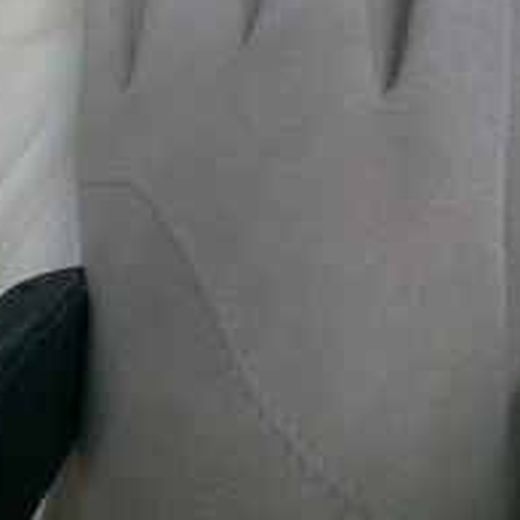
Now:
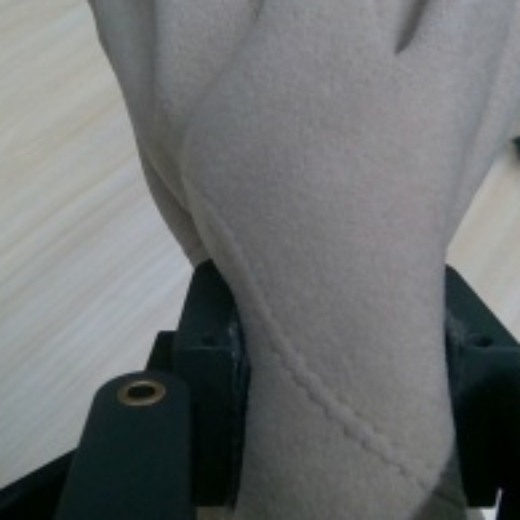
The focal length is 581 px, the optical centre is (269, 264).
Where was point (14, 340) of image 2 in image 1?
out of view
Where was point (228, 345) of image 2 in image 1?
on the gripper
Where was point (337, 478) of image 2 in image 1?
moved
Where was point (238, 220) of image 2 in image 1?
moved
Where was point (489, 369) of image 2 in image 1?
on the gripper
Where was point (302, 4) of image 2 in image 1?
moved
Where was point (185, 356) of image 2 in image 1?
on the gripper
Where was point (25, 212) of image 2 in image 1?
out of view
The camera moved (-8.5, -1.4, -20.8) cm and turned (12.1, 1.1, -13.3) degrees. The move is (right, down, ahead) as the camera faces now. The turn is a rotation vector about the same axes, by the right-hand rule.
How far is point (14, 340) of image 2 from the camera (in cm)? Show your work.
Same point in image 1: out of view, so can't triangulate
Estimated depth ≈ 28.4 cm
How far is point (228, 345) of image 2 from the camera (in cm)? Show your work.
Same point in image 1: it moves with the camera, so can't triangulate
Estimated depth ≈ 7.9 cm
